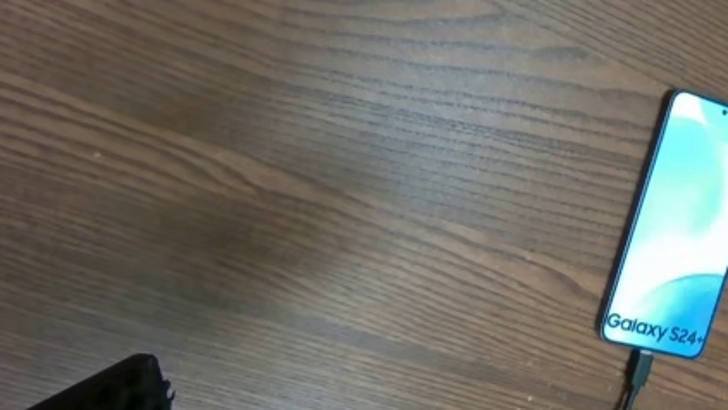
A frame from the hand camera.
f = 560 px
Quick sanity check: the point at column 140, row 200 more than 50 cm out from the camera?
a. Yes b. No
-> b.
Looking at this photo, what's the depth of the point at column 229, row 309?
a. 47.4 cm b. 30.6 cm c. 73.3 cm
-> b.
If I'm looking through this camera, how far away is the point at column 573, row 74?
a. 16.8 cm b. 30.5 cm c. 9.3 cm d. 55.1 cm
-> b.
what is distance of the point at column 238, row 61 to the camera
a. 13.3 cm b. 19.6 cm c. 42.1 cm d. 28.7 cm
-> d.
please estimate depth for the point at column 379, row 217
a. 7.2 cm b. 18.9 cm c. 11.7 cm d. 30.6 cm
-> d.
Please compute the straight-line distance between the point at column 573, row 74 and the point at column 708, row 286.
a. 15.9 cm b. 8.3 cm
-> a.
